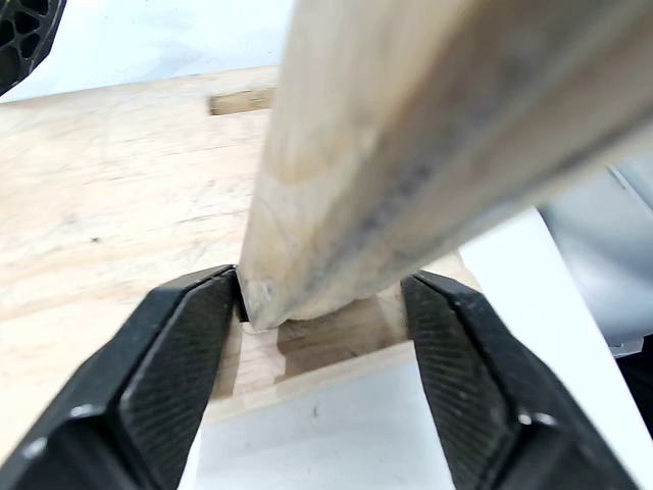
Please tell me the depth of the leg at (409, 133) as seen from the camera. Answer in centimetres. Approx. 7.2 centimetres.
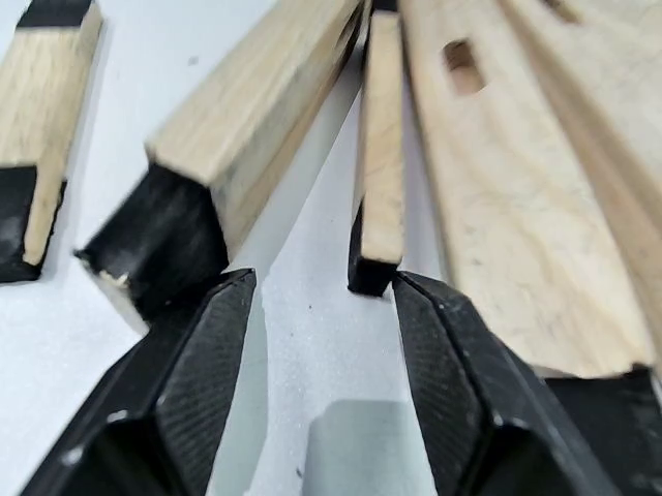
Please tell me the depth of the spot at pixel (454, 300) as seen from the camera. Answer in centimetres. Approx. 7.1 centimetres.
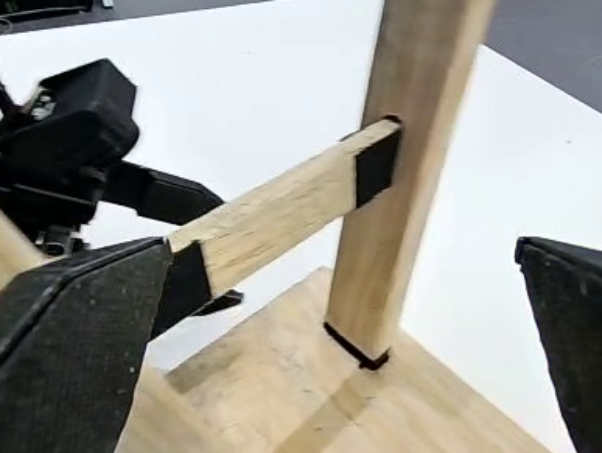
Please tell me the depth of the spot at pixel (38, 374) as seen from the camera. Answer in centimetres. Approx. 6.6 centimetres.
